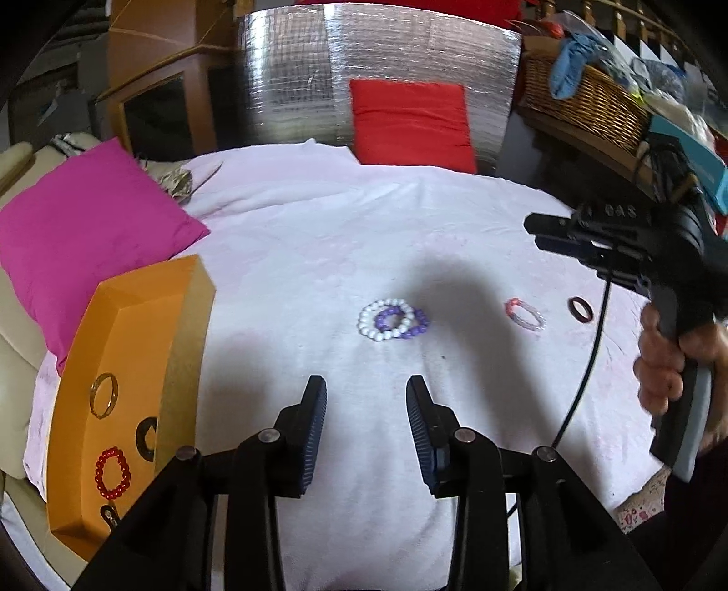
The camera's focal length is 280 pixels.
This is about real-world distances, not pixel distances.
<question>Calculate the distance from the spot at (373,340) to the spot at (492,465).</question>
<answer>Approx. 24.3cm</answer>
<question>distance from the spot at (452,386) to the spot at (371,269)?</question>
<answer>Approx. 19.4cm</answer>
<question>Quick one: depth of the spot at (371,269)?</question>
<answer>Approx. 38.1cm</answer>
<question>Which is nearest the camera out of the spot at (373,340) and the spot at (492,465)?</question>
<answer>The spot at (492,465)</answer>
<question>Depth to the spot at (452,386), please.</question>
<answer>Approx. 26.2cm</answer>
